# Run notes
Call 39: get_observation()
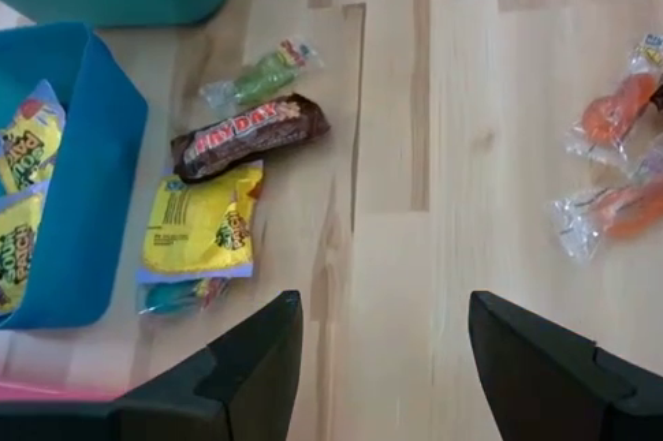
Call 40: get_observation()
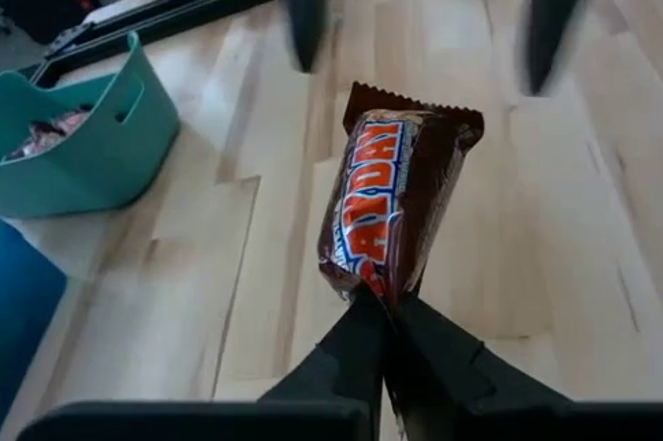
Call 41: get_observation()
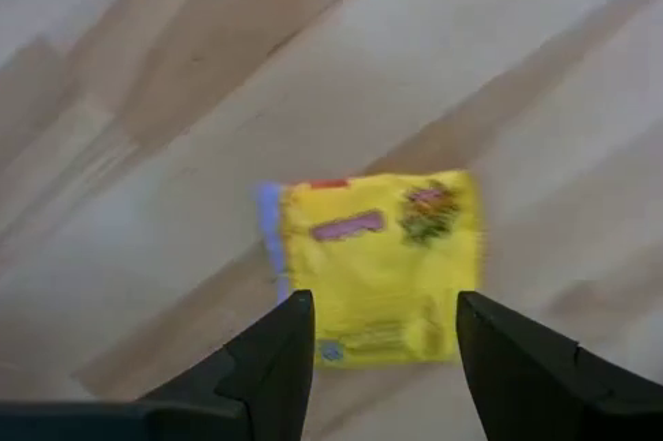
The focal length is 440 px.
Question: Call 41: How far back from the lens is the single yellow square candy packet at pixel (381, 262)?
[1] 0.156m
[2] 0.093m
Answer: [1]

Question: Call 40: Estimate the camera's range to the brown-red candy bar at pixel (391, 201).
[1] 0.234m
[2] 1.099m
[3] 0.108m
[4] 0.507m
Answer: [3]

